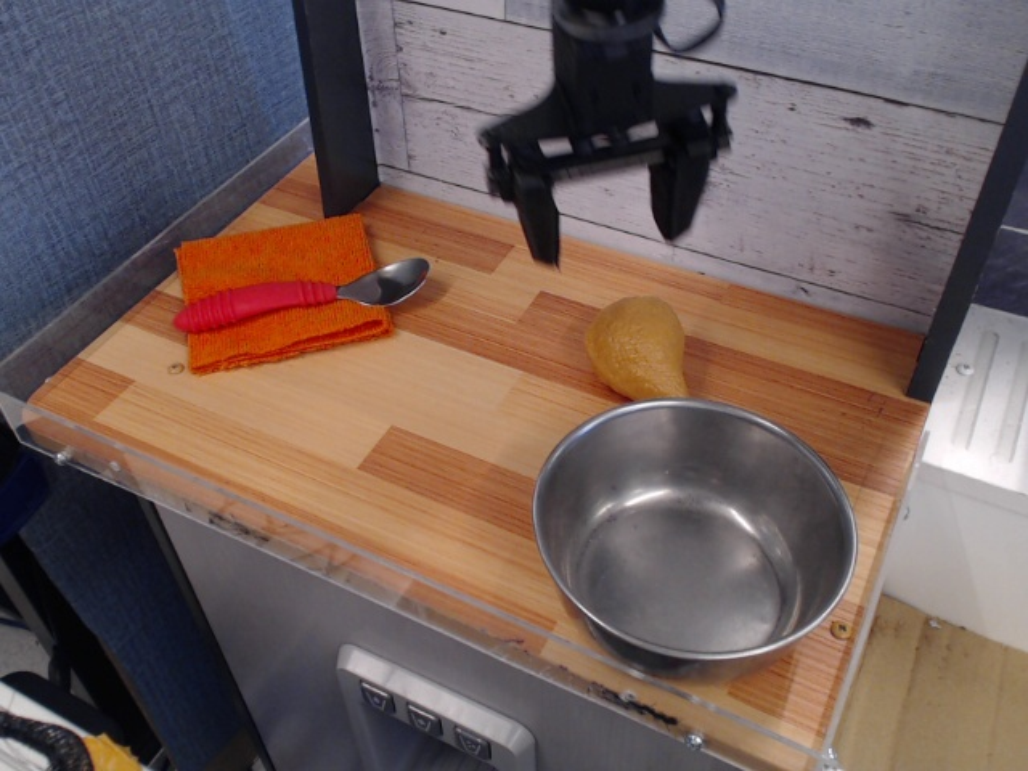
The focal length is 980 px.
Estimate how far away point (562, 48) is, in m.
0.374
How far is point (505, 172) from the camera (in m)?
0.393
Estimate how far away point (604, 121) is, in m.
0.374
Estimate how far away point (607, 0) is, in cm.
33.6
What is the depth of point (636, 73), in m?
0.361
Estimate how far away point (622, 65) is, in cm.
35.7
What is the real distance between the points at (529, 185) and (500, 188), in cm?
1.5
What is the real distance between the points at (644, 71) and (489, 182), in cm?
7.6
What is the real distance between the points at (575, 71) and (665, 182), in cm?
7.7
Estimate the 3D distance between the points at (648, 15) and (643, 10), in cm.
0.2
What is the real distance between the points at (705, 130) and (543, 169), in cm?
6.8
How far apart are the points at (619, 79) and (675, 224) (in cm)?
7.9
